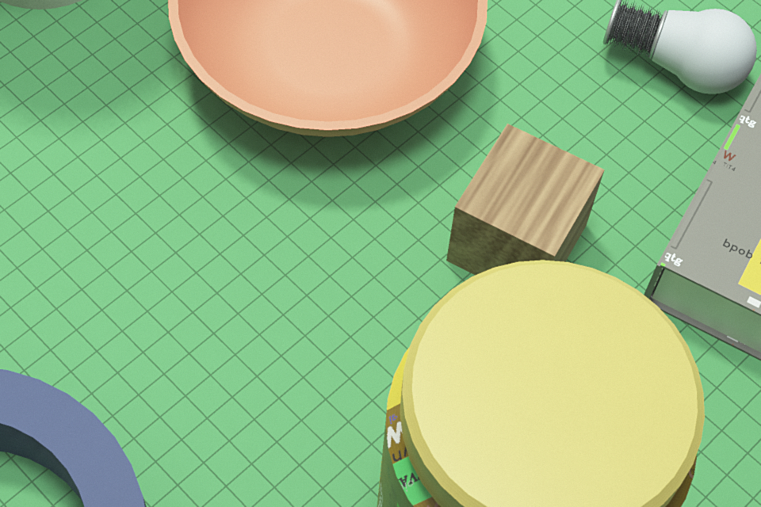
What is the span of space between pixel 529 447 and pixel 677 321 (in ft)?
0.461

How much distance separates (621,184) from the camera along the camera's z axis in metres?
0.438

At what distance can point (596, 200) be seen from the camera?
0.435 metres

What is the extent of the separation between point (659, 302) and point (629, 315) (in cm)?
11.6

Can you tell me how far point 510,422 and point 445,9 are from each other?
199 mm

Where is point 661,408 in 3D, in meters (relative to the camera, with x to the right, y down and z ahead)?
(0.060, 0.033, 0.294)

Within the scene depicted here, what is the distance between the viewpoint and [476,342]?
0.300 m

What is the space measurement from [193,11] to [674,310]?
0.178 m

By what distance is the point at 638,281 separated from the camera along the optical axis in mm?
421

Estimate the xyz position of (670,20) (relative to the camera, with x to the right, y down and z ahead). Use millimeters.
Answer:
(93, -75, 443)

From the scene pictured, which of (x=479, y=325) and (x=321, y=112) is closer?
(x=479, y=325)

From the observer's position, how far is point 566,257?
419mm

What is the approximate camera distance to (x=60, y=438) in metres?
0.364

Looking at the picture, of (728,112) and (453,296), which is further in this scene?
(728,112)

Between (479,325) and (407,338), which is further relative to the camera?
(407,338)

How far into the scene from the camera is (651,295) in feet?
1.361

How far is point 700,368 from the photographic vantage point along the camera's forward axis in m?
0.407
